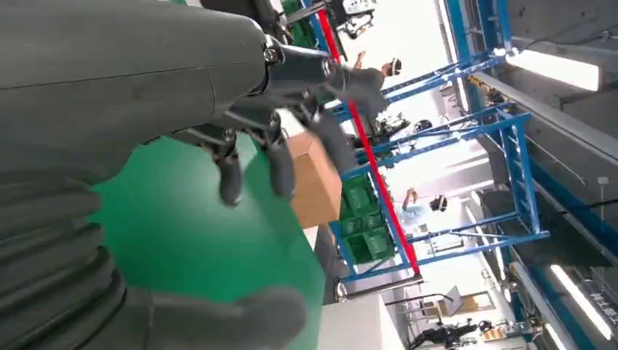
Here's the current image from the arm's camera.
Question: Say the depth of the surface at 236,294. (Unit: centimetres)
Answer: Around 48.9 cm.

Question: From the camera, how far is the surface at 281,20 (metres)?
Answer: Roughly 0.827 m from the viewpoint.

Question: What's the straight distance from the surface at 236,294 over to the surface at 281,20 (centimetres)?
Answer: Estimated: 69.1 cm.

